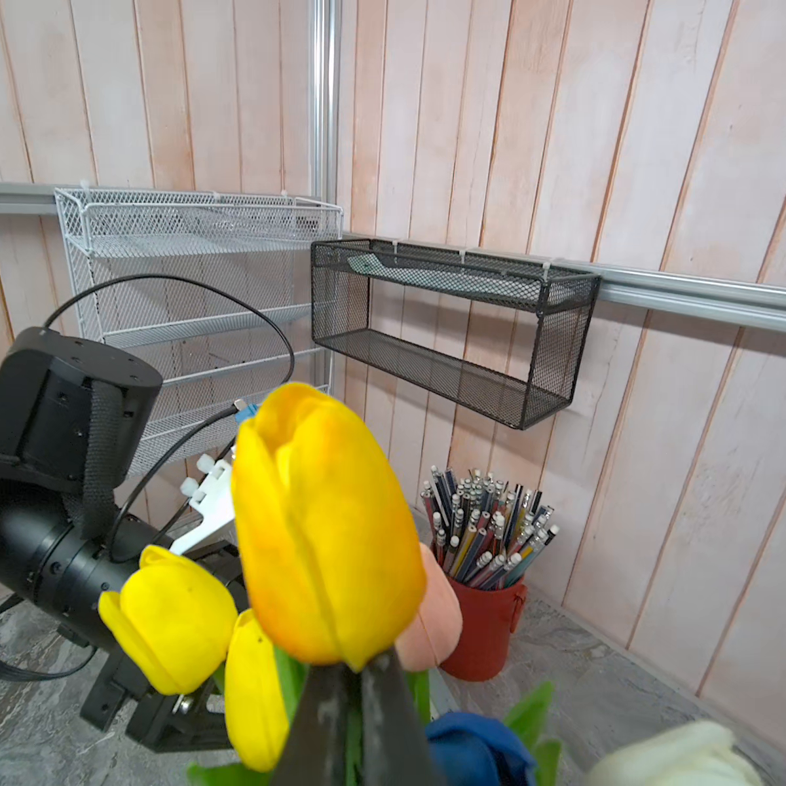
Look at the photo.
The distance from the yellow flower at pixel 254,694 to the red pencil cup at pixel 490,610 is 349 millimeters.
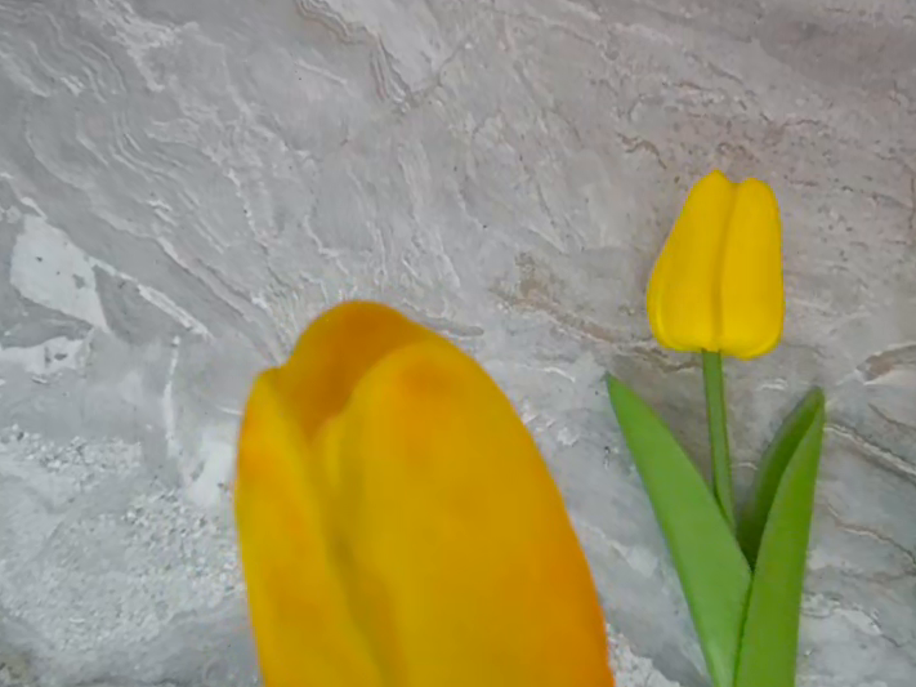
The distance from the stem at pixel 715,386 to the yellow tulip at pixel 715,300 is 23 millimeters.
